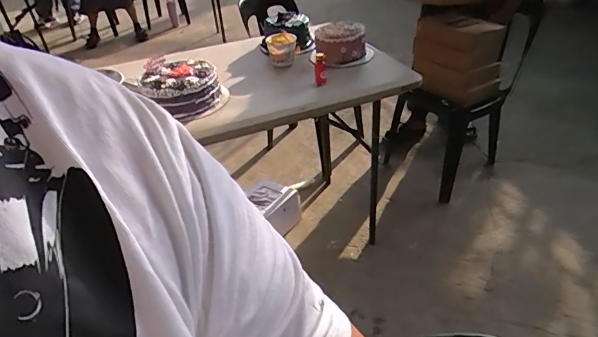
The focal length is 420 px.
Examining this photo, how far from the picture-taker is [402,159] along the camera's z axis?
1.965m

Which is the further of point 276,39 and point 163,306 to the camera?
point 276,39

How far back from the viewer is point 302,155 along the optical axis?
2.045m

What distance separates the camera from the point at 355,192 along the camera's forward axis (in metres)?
1.801

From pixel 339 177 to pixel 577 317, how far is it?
995 mm

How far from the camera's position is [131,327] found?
159mm

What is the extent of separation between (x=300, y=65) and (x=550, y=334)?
111.5 centimetres

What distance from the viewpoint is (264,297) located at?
0.225 metres

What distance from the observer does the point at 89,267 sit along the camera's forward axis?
15.5cm

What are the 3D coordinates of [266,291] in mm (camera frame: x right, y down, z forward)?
(-18, 68, 228)

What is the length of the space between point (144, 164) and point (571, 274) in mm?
1633

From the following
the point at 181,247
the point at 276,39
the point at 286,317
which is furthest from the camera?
the point at 276,39

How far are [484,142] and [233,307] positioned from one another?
2.057 metres

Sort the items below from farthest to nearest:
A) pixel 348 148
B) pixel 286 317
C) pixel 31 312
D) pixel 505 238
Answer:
pixel 348 148
pixel 505 238
pixel 286 317
pixel 31 312

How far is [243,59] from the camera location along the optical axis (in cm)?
132.7

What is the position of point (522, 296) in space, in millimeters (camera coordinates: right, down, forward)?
(729, 419, 1355)

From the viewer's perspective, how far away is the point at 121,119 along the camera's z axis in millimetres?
185

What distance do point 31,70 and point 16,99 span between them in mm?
16

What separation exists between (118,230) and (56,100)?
6.1 centimetres

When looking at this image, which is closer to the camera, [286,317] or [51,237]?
[51,237]

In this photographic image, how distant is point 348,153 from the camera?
6.641 ft

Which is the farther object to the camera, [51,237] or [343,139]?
[343,139]

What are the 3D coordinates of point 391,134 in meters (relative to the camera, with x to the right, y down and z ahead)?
(0.448, -0.163, 2.002)
